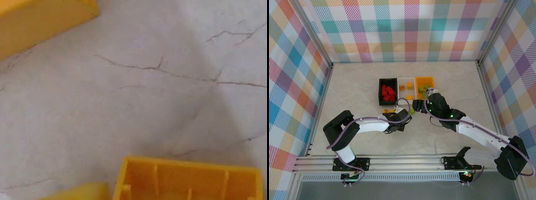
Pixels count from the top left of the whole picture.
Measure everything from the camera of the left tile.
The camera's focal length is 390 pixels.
Q1. If you measured straight from point 193,87 to point 204,32 with a ruler, what would you get?
A1. Around 1.4 cm, point to point.

Q2. What is the true 3D distance from point 242,103 to point 134,141?
A2. My estimate is 2.9 cm.

Q3. Estimate depth: point 184,88.
A3. 9.6 cm from the camera.

Q4. distance camera point 204,32
A4. Point 204,32 sits about 9.4 cm away.

Q5. Tell me the distance between the camera and point 7,131.
A5. About 10.6 cm.

Q6. How far is point 242,103 from where the picture was taken?
A6. 9.3 cm from the camera.

